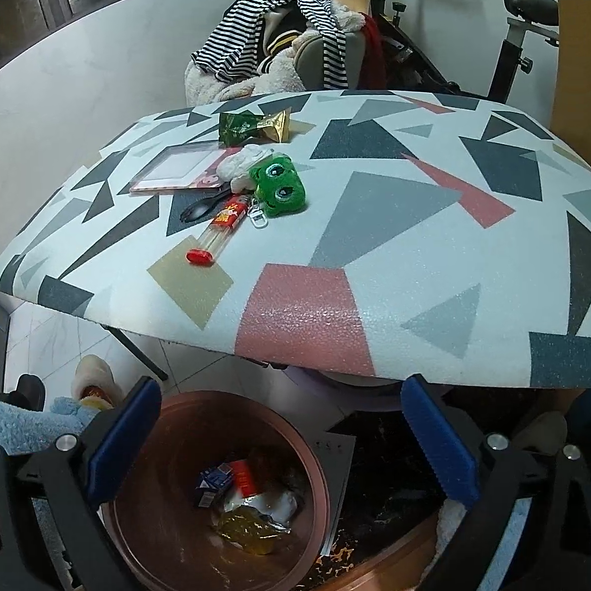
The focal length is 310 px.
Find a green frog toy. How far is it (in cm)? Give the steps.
Pixel: (279, 186)
Endpoints: (254, 196), (299, 176)
Size in the image = sqrt((299 - 254)^2 + (196 - 176)^2) = 49 px
Actual size ≈ 4.1 cm
Depth = focal length * actual size / size in the image = 310 * 4.1 / 49 = 25.9 cm
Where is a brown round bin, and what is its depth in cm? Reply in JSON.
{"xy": [183, 513], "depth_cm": 38.0}
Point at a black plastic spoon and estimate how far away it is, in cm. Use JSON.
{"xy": [203, 208], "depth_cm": 28.5}
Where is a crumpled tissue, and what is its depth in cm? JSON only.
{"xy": [242, 161], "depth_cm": 25.9}
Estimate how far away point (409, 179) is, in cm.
25.6
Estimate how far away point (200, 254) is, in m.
0.228
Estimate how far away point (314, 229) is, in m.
0.232
